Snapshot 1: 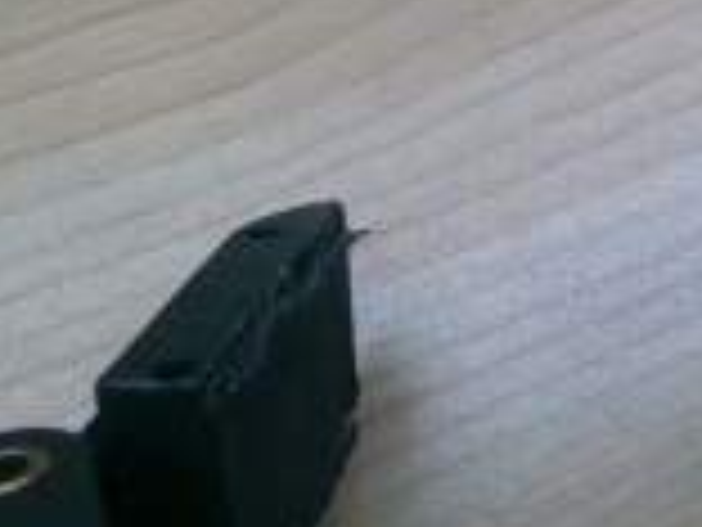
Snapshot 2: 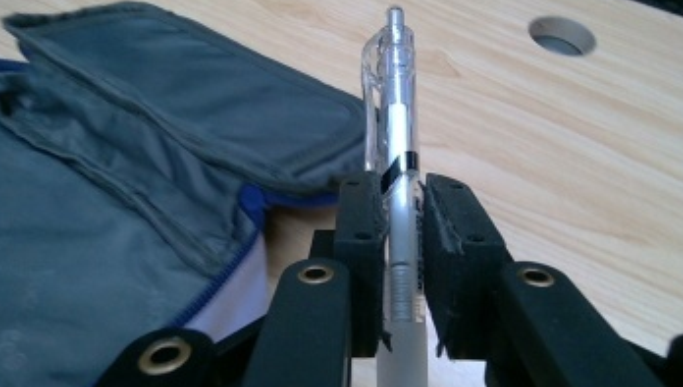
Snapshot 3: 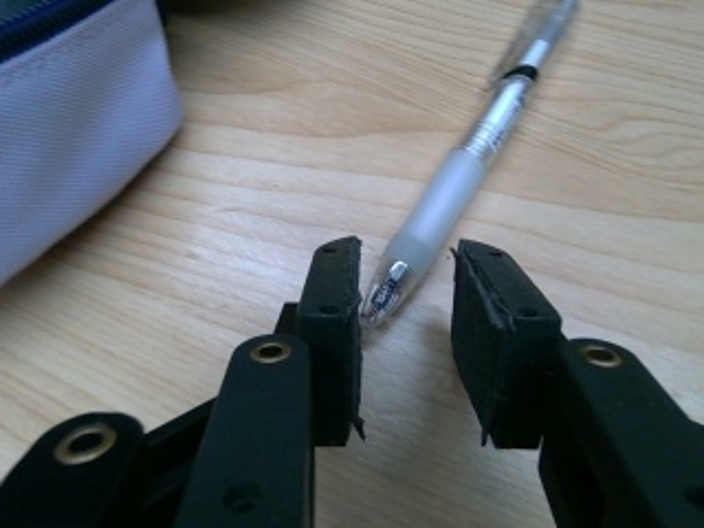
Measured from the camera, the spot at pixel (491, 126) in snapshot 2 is 25 cm away.
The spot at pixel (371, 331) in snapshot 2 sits 8 cm from the camera.
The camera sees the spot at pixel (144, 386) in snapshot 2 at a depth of 5 cm.
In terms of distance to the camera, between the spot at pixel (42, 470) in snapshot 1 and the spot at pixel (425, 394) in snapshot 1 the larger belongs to the spot at pixel (425, 394) in snapshot 1.
